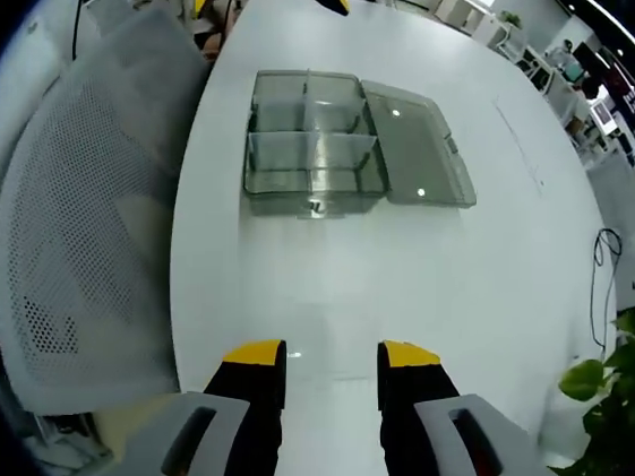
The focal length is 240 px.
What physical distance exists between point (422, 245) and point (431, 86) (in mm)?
312

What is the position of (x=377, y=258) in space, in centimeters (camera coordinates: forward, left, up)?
(21.7, -5.5, -1.9)

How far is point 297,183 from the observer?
0.228 meters

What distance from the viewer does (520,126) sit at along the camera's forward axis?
36.4cm

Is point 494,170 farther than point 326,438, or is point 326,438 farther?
point 494,170

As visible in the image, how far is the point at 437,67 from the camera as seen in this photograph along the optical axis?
365 mm

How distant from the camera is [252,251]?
8.03 inches

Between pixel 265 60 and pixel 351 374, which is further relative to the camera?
pixel 265 60

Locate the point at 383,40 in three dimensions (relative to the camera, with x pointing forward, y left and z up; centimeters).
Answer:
(36.8, -13.2, 42.4)

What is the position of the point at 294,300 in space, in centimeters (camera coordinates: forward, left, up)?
(19.6, 1.9, -5.2)

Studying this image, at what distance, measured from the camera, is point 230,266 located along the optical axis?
0.647 feet

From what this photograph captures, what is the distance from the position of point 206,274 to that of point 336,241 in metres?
0.120

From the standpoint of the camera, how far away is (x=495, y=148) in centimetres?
30.6

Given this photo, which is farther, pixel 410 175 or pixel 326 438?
pixel 410 175

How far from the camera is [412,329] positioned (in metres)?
0.200

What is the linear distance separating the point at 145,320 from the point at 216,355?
0.070 m

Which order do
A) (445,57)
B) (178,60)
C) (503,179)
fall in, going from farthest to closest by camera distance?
(445,57) → (503,179) → (178,60)

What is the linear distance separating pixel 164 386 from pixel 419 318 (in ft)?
0.796

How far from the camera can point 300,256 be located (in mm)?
208

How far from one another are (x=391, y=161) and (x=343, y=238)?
9.0 centimetres

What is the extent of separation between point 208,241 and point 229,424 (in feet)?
0.577

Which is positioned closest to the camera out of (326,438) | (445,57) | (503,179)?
(326,438)

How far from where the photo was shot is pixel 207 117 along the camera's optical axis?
24.4 centimetres
